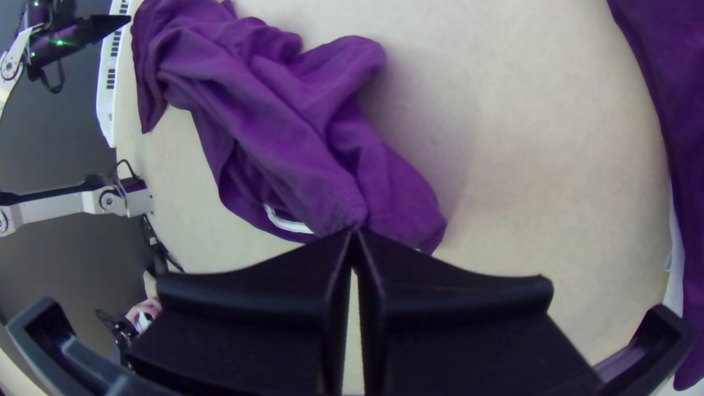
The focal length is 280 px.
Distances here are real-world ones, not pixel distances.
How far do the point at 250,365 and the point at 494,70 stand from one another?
0.195 m

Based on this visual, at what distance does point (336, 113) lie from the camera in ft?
0.593

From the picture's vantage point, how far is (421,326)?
0.041 m

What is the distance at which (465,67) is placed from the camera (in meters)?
0.164

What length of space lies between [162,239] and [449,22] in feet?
2.004

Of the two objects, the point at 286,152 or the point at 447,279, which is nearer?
the point at 447,279

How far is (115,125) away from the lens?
0.552 meters

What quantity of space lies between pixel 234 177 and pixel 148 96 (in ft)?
0.865

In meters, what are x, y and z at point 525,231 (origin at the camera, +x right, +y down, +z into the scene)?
(0.123, 0.028, 0.173)

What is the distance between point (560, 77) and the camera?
134mm

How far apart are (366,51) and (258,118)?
0.293ft

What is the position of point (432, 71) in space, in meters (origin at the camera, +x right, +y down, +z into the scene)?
(0.056, -0.087, 0.176)

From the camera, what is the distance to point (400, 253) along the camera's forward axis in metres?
0.070

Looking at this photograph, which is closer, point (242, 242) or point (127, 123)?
point (242, 242)

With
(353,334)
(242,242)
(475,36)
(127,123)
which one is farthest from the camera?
(127,123)

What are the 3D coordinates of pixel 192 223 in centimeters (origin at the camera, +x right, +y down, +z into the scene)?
(-24.9, 4.7, 39.2)

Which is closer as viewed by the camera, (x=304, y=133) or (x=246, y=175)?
(x=304, y=133)

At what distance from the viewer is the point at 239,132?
18.6 cm

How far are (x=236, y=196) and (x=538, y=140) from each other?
257 millimetres

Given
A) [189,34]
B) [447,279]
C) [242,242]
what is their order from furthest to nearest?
1. [242,242]
2. [189,34]
3. [447,279]

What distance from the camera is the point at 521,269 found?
18.1 centimetres

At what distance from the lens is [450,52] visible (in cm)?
16.6

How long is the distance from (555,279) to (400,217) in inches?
5.34
